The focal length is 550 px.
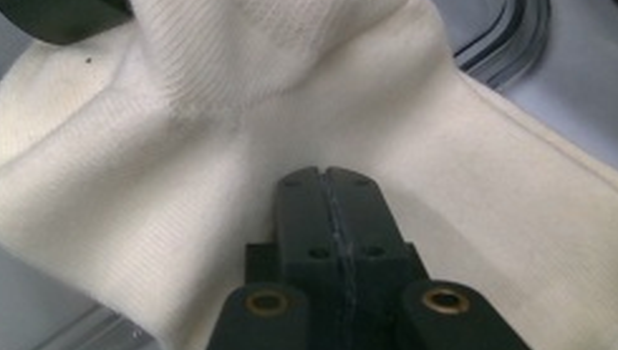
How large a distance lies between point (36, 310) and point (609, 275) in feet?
0.36

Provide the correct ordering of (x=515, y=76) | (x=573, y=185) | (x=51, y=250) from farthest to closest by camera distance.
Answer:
(x=515, y=76), (x=573, y=185), (x=51, y=250)

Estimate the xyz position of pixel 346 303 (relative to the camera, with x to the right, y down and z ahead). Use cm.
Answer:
(0.5, 1.6, 6.8)

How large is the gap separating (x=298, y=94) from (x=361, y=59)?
0.044 ft

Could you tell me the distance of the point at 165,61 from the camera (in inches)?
2.70

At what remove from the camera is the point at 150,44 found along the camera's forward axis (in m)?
0.07

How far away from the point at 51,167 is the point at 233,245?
2.8cm

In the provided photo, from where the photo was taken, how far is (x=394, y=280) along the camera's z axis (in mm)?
69

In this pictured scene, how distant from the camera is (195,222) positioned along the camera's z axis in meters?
0.08

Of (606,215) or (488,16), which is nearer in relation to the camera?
(606,215)

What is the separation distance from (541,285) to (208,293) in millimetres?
53

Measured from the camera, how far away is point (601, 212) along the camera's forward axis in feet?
0.30

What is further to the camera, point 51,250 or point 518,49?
point 518,49

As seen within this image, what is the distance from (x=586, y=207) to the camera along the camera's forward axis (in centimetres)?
9.3

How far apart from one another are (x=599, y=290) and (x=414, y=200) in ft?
0.10

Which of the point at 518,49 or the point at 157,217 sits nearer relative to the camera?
the point at 157,217

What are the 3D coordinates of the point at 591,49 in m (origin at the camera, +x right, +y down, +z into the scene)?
(0.070, -0.031, 0.140)

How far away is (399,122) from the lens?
100 millimetres

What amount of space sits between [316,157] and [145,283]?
0.116 feet

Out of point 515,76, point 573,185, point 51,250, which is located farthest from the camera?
point 515,76

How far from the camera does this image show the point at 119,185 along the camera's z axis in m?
0.07

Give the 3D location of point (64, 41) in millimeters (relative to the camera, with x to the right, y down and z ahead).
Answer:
(-40, -22, 87)

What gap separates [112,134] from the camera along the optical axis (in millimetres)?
69
